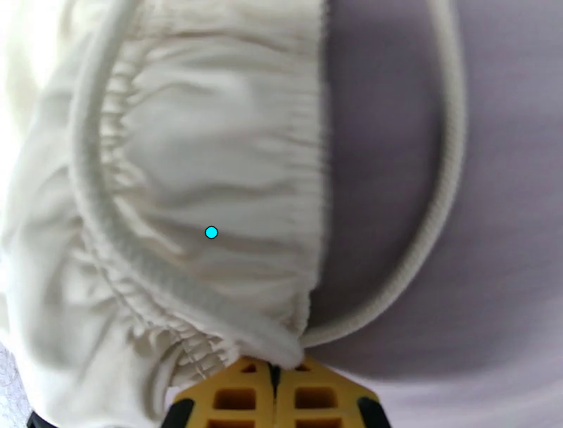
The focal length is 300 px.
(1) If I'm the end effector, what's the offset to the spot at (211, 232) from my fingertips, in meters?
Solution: left by 0.021 m, up by 0.045 m, forward by 0.010 m
